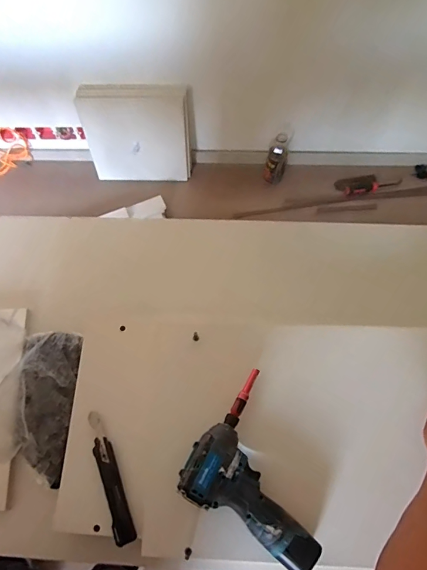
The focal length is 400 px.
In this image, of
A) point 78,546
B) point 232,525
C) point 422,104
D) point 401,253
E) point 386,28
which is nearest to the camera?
point 232,525

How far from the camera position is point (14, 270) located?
0.827 m

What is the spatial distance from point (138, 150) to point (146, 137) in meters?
0.063

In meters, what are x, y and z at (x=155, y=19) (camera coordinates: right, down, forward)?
(-0.206, -0.932, 1.449)

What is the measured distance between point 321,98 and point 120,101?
782mm

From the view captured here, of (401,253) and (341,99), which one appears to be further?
(341,99)

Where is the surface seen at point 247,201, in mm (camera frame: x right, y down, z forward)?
(149, -365, 1790)

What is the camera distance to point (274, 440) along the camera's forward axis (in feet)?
1.962

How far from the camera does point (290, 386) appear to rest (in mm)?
616

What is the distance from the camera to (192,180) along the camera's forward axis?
70.26 inches

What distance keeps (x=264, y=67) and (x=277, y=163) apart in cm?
35.3

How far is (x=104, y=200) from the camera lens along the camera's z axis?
5.878 feet

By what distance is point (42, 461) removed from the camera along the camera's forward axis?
591mm

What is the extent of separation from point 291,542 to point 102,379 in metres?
0.357

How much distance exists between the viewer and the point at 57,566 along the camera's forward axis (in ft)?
4.045

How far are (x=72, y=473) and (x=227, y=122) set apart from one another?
1.484 m

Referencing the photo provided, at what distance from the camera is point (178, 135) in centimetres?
160.7

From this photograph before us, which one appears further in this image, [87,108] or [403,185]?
[403,185]

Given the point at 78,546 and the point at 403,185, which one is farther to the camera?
the point at 403,185

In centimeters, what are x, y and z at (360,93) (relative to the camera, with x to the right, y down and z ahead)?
(56.3, -73.4, 161.8)

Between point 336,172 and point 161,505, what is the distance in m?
1.583

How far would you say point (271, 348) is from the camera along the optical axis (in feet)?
2.057

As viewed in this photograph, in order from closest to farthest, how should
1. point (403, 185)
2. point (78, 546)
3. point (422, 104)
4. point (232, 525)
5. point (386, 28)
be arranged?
1. point (232, 525)
2. point (78, 546)
3. point (386, 28)
4. point (422, 104)
5. point (403, 185)
